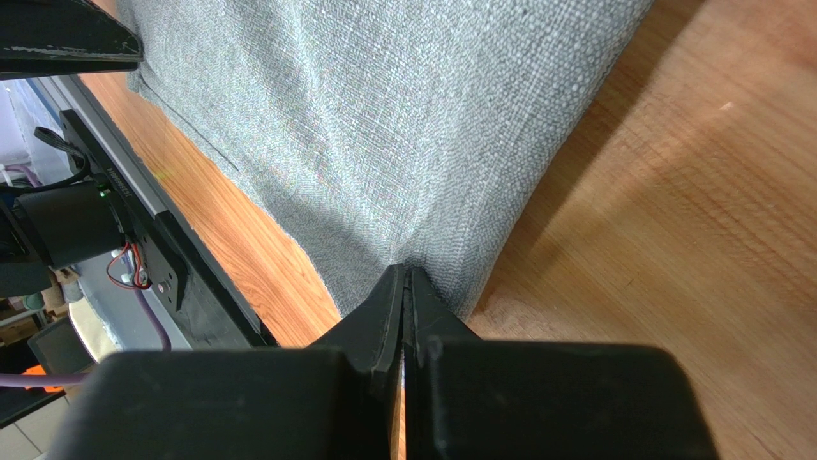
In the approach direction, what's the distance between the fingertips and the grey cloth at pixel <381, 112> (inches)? 1.3
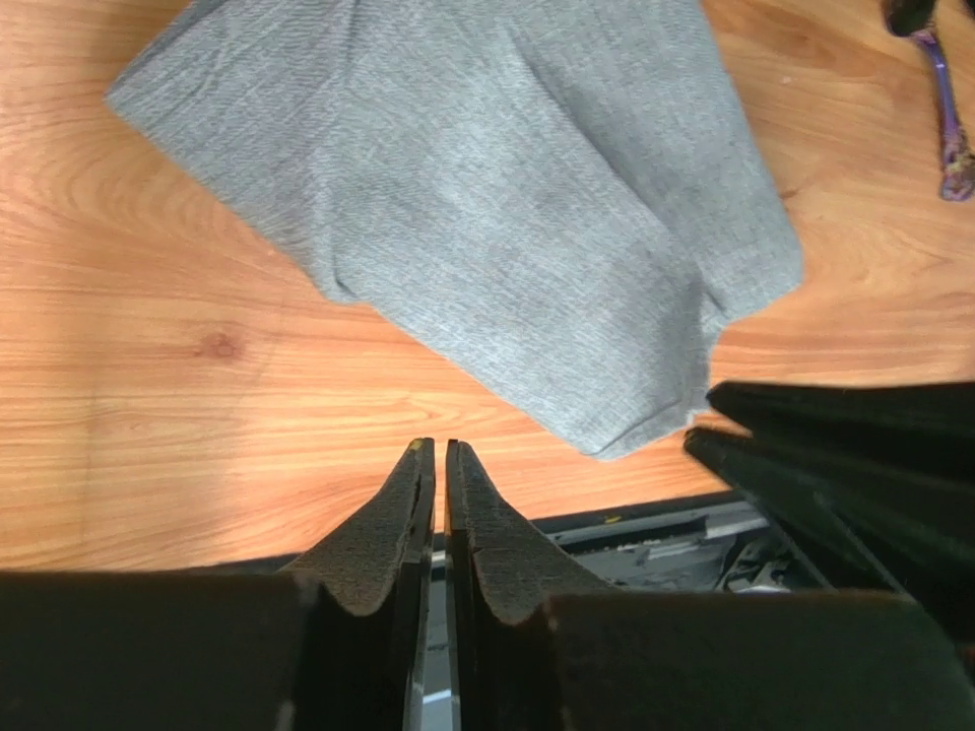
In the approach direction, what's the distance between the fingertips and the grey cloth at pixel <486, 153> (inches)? 4.6
